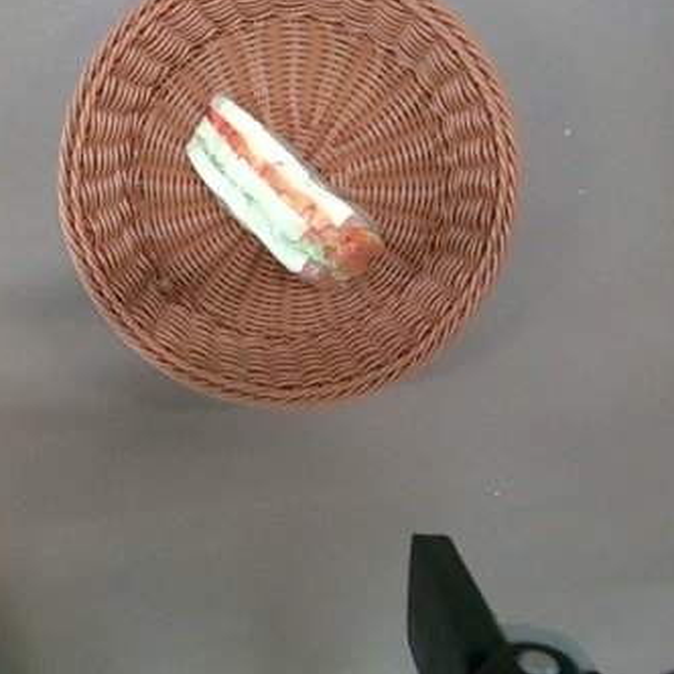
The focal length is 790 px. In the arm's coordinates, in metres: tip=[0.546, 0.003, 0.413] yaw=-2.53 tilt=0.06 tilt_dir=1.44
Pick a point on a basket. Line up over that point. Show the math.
Basket: pixel (132, 285)
Where the gripper would land: (246, 248)
Error right in the picture ≈ -0.077 m
Error up in the picture ≈ -0.021 m
Picture right, in the arm's axes = (cos(yaw), sin(yaw)) = (cos(-2.53), sin(-2.53)) = (-0.819, -0.574)
Picture up, in the arm's axes = (-sin(yaw), cos(yaw)) = (0.574, -0.819)
Move = error right * picture right + error up * picture up = -0.077 * (-0.819, -0.574) + (-0.021) * (0.574, -0.819) = (0.051, 0.061) m
New position = tip + move = (0.546, 0.003) + (0.051, 0.061) = (0.597, 0.064) m
Length of the move = sqrt(0.051^2 + 0.061^2) = 0.080 m
Already lined up (within 0.02 m)? 0.080 >= 0.02, so no
